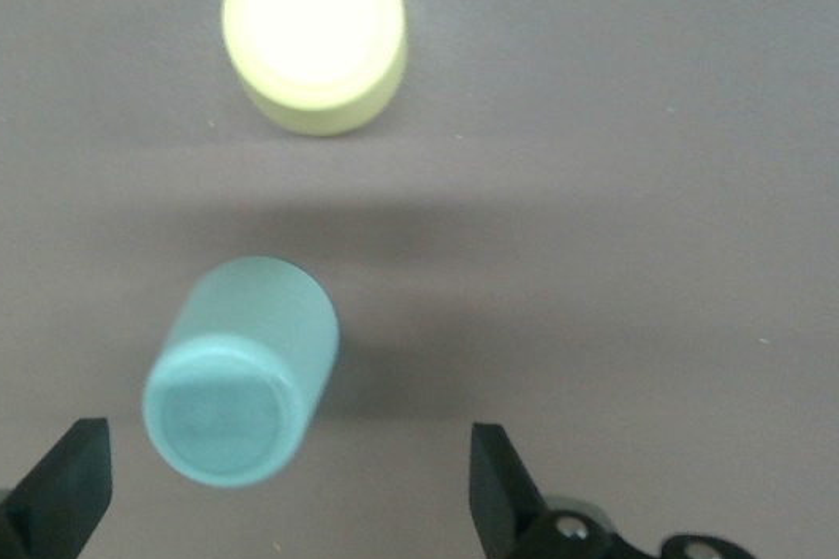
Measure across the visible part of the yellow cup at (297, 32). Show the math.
Actual size ~ 5.7 cm
Edge pixels: (224, 43), (406, 17)
Size in the image = sqrt((406 - 224)**2 + (43 - 17)**2) = 184 px
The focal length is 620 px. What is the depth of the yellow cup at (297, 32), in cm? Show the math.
Depth = focal length * actual size / size in the image = 620 * 5.7 / 184 = 19.2 cm
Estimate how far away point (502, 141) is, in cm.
27.2
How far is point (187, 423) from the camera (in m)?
0.20
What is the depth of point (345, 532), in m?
0.30
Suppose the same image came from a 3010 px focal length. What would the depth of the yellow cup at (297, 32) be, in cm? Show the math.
Depth = focal length * actual size / size in the image = 3010 * 5.7 / 184 = 93.2 cm
